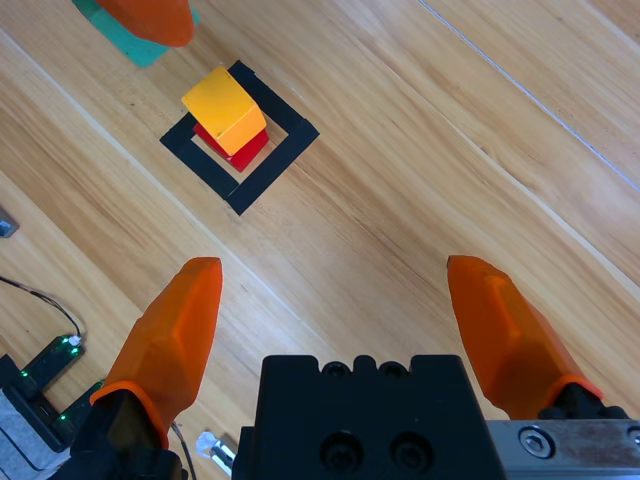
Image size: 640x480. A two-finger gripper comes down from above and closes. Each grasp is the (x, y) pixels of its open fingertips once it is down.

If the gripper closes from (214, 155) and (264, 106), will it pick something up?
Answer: Yes

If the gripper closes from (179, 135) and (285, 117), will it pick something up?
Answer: Yes

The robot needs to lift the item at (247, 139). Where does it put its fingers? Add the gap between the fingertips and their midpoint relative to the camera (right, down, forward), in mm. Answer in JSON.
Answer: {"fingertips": [[198, 145], [258, 93]], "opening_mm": 61, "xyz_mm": [-70, -99, 299]}

